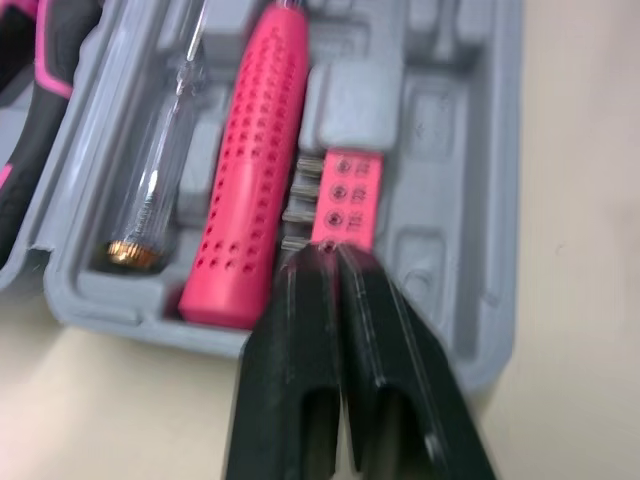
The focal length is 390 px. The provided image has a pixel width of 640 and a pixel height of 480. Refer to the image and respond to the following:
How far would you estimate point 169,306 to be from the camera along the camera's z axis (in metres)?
0.099

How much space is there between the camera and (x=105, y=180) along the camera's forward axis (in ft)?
0.356

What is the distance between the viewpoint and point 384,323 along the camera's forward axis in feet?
0.207

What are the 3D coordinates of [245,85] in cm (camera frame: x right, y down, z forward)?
(-2.2, -4.5, 11.4)

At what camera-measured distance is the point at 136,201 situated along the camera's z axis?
0.115 m

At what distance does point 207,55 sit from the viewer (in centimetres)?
13.0

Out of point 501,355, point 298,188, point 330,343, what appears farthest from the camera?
point 298,188

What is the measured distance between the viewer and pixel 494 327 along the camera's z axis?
0.085 meters

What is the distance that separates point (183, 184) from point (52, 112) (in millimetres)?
45

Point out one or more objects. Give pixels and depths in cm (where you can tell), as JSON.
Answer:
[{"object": "pink bit holder", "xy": [345, 196], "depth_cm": 10.5}, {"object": "clear tester screwdriver", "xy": [165, 170]}]

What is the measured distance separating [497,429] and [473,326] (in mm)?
35

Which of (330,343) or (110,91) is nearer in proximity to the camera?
(330,343)

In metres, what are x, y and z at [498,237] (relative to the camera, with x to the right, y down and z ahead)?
(0.041, -0.001, 0.090)

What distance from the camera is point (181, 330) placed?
0.311 feet

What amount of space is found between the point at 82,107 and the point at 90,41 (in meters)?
0.025

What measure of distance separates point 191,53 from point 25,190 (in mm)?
65

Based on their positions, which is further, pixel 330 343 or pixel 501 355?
pixel 501 355

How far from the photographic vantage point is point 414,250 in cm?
11.5
